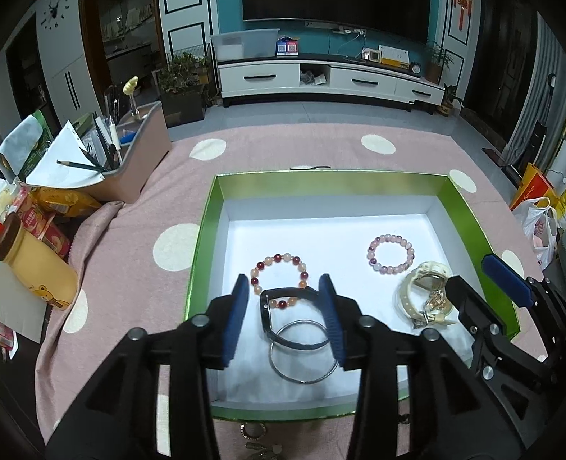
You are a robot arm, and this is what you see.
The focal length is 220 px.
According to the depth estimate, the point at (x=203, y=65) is 1.3 meters from the camera.
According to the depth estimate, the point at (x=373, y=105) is 1.6 meters from the camera.
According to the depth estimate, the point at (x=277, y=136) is 0.4 meters from the camera.
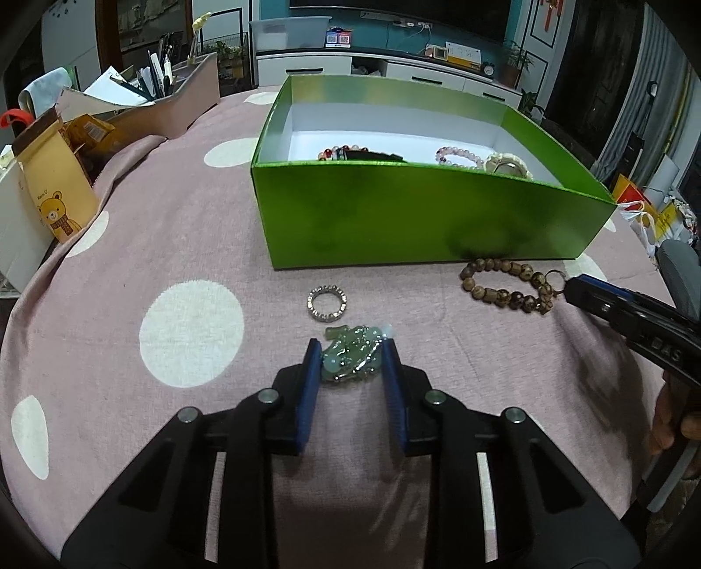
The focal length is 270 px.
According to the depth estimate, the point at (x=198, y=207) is 0.2 meters from the camera.
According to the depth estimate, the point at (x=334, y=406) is 0.1 meters from the camera.
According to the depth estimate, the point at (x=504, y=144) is 0.3 meters from the camera.
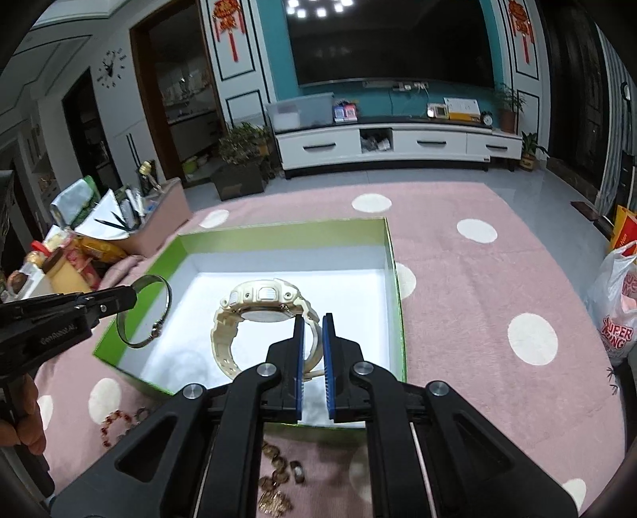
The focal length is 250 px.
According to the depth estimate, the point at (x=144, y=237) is 0.4 meters from the camera.
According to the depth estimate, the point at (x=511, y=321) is 0.2 meters from the camera.
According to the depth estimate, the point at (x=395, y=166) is 1.7 meters from the camera.
